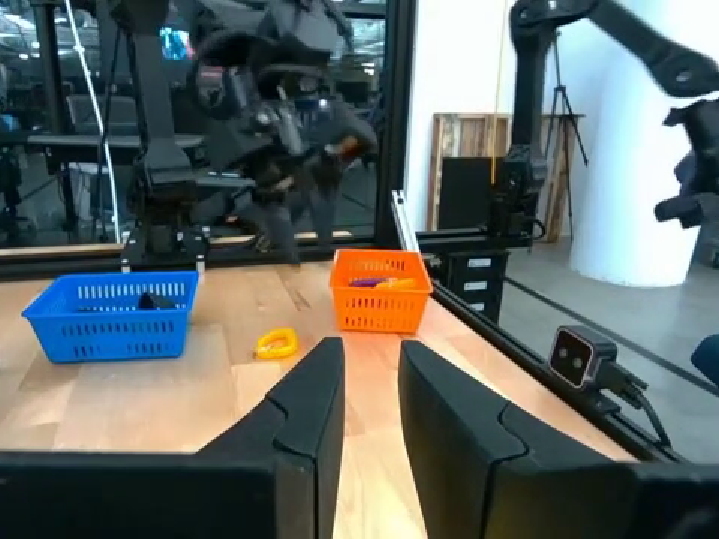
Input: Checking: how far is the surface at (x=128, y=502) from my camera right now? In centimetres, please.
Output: 3.5 cm.
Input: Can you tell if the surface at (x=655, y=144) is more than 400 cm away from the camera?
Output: No.
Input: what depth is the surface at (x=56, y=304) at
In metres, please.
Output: 0.471 m.
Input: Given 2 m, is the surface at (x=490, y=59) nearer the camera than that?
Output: No.
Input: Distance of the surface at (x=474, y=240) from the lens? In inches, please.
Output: 33.3 in.
